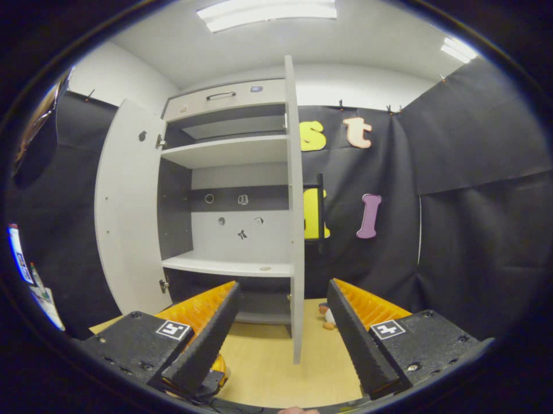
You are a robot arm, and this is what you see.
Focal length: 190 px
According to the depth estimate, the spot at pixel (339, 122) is 104.3 centimeters from the camera.
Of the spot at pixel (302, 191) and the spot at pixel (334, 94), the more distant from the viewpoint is the spot at pixel (334, 94).
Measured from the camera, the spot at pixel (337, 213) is 98.6 centimeters away.
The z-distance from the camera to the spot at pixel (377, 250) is 95.9 centimeters.
